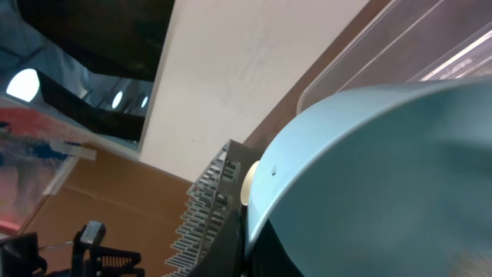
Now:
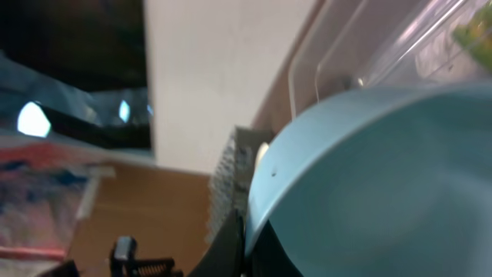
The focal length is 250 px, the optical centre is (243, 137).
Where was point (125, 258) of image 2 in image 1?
[91, 243]
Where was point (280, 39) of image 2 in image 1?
[292, 69]
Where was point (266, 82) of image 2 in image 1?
[268, 105]
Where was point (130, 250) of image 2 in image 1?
[98, 236]
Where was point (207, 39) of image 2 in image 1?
[224, 52]
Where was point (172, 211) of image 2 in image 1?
[144, 209]
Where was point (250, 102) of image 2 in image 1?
[248, 120]
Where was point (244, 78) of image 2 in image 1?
[248, 96]
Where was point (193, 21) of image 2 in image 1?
[215, 32]
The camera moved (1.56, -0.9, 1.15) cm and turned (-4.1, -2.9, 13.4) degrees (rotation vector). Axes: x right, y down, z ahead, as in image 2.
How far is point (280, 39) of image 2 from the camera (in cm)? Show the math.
In image 1: (292, 69)
Lens distortion: small
Corrected for the turn = (292, 69) rotated by (4.1, 2.9, -13.4) degrees = (287, 37)
Disparity in x = 287 − 280 = 7 px, too small to triangulate
Depth by eye ≈ 62.5 cm
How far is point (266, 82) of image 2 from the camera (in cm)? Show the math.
In image 1: (268, 105)
Lens distortion: small
Corrected for the turn = (268, 105) rotated by (4.1, 2.9, -13.4) degrees = (271, 80)
Disparity in x = 271 − 266 = 5 px, too small to triangulate
Depth by eye ≈ 74.9 cm
